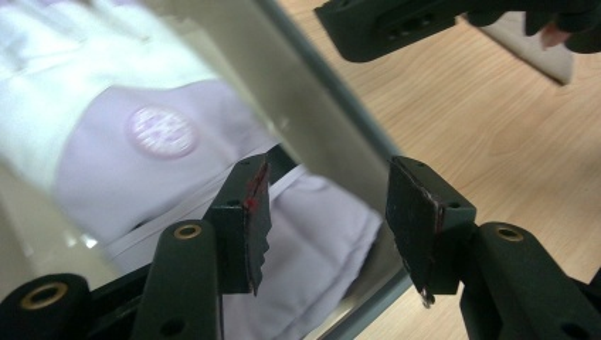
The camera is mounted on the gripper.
Grasp planning: width of the little round logo? Tell me briefly.
Answer: That'd be about 29 mm.
Find the distance between the little round logo and the camera. Tell me briefly.
Answer: Looks like 143 mm.
